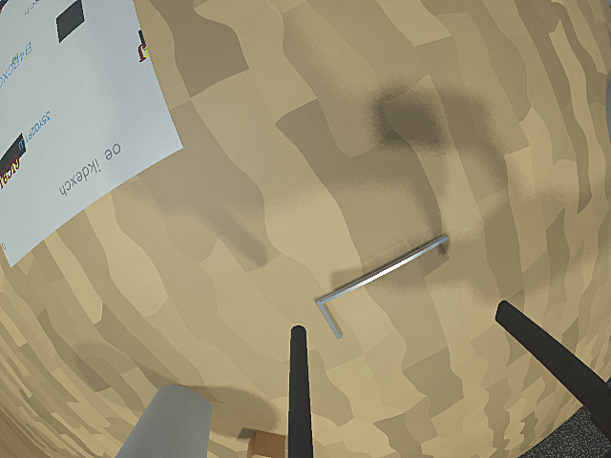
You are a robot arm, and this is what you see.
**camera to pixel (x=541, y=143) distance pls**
140 mm

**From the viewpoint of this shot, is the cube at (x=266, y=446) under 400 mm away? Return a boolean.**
true

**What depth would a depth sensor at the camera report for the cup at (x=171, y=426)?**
138 mm

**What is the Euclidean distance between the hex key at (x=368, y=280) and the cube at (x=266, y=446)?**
168 mm

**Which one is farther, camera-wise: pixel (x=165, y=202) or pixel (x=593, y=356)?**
pixel (x=593, y=356)

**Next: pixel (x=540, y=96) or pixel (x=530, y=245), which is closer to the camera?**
pixel (x=540, y=96)

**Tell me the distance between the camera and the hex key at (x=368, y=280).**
155 mm

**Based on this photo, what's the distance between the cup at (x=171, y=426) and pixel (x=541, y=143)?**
315 mm

